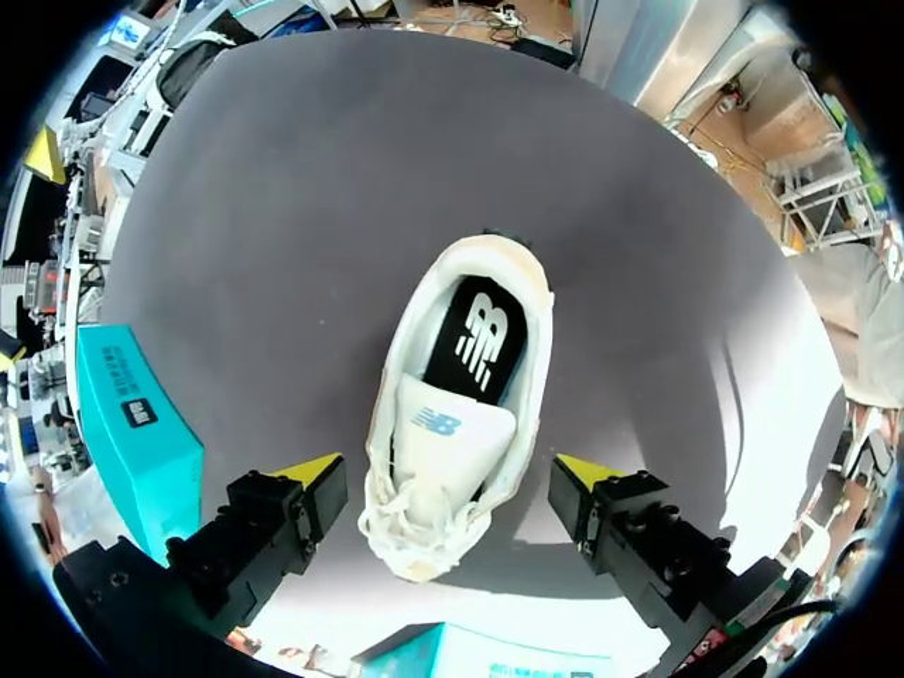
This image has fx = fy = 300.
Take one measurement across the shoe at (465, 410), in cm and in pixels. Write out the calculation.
Actual span ≈ 8.9 cm
Opposite edges: (379, 391), (538, 426)
Span in the image = sqrt((538 - 379)^2 + (426 - 391)^2) = 163 px
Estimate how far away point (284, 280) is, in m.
0.26
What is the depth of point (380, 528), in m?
0.17
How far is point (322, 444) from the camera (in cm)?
26.9
